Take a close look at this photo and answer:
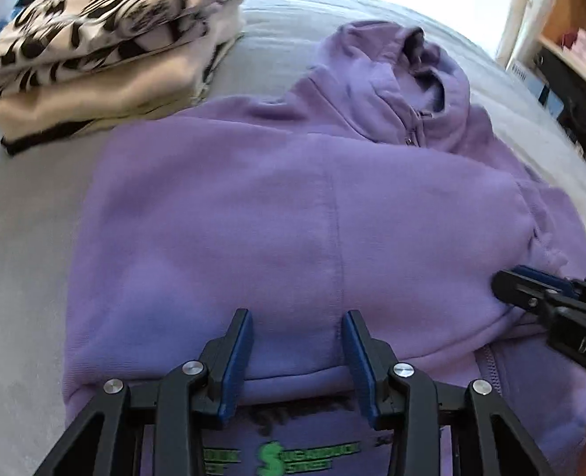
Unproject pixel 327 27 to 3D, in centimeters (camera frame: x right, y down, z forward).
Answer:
(6.1, -37.4, 37.4)

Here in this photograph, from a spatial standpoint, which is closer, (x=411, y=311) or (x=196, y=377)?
(x=196, y=377)

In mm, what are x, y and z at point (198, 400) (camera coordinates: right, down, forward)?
(-27, 45, 64)

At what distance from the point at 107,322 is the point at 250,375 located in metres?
0.068

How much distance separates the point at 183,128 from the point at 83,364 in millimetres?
152

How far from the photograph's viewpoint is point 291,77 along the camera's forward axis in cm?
26.4

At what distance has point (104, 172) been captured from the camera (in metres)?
0.132

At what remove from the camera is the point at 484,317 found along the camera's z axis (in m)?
0.124

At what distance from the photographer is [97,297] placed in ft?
0.330

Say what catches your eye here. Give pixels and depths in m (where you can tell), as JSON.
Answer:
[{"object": "purple hoodie", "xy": [294, 215], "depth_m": 0.142}, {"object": "grey bed cover", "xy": [7, 237]}]

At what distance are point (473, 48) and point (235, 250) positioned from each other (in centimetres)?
101.2

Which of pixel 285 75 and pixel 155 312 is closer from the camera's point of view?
pixel 155 312

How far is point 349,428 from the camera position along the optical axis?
98 mm

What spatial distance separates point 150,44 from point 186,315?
20.5 centimetres

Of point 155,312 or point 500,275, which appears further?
point 500,275

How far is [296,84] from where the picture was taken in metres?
0.212

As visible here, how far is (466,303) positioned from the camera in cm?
12.7

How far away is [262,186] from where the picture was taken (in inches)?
5.93
